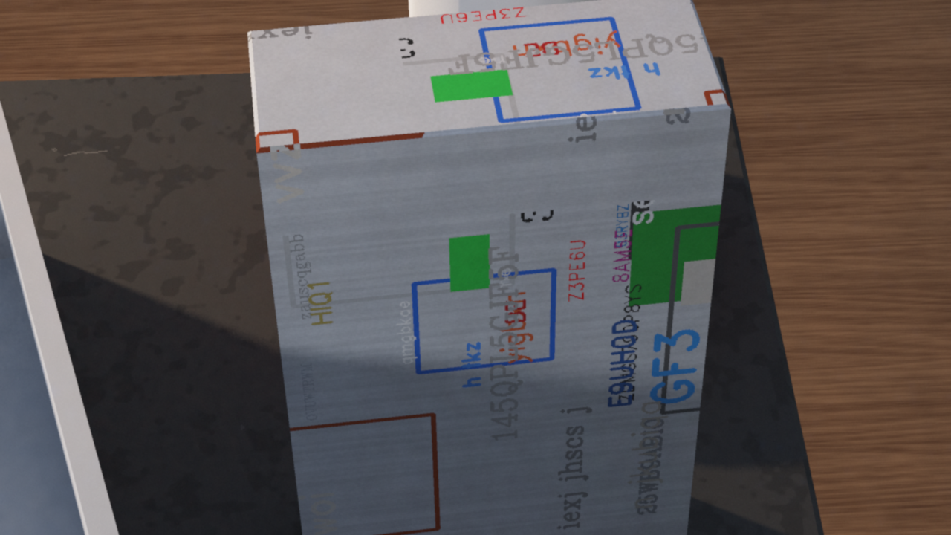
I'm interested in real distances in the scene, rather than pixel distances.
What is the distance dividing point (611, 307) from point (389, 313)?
0.05 metres

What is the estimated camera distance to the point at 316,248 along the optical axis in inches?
15.75

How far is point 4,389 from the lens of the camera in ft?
1.82

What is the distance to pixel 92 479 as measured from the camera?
0.38 m

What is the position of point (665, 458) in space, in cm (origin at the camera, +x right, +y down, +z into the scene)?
(4.6, 4.6, 46.2)

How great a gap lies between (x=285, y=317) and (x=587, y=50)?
0.281 ft

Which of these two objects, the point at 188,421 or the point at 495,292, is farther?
the point at 188,421

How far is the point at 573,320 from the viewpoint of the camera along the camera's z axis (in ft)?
1.40

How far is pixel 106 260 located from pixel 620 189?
0.24m

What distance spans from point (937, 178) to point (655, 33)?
1.40 meters

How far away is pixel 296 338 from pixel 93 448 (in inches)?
2.12

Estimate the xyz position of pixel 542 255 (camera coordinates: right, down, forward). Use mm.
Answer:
(14, -3, 410)

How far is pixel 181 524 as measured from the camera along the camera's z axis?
20.56 inches

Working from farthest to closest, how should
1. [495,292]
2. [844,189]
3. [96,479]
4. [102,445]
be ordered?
1. [844,189]
2. [102,445]
3. [495,292]
4. [96,479]

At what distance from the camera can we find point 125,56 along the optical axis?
1894 mm

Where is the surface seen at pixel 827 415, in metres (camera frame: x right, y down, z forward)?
(0.282, 0.119, 1.548)

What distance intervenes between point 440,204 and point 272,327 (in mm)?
189

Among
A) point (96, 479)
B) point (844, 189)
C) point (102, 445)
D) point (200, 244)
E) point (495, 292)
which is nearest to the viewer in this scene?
point (96, 479)

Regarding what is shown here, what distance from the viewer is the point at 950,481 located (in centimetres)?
149.8

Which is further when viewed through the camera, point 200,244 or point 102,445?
point 200,244

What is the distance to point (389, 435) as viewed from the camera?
0.44 meters

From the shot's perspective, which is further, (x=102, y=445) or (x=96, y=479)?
(x=102, y=445)

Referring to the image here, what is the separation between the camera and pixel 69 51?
6.236ft
